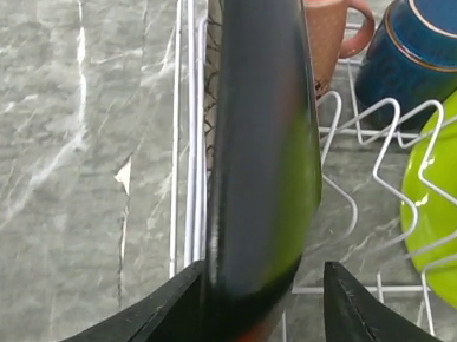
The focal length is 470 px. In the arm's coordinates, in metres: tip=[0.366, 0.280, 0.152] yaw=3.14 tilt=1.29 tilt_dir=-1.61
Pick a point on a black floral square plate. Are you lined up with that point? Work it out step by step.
Black floral square plate: pixel (261, 112)
Spot straight below the gripper: (264, 273)
Offset right in the image ≈ -0.006 m
Offset up in the image ≈ 0.029 m
Image right, in the arm's axes = (cos(yaw), sin(yaw)) = (cos(3.14), sin(3.14)) = (-1.000, 0.002)
Image up, in the arm's axes = (-sin(yaw), cos(yaw)) = (-0.002, -1.000)
Move = offset right · image right + offset up · image up = -0.006 · (-1.000, 0.002) + 0.029 · (-0.002, -1.000) = (0.006, -0.029) m
Goal = tip + move = (0.366, 0.280) + (0.006, -0.029) = (0.372, 0.251) m
Distance to move = √(0.006² + (-0.029)²) = 0.030 m
Lined up (within 0.02 m)? 0.030 ≥ 0.02, so no
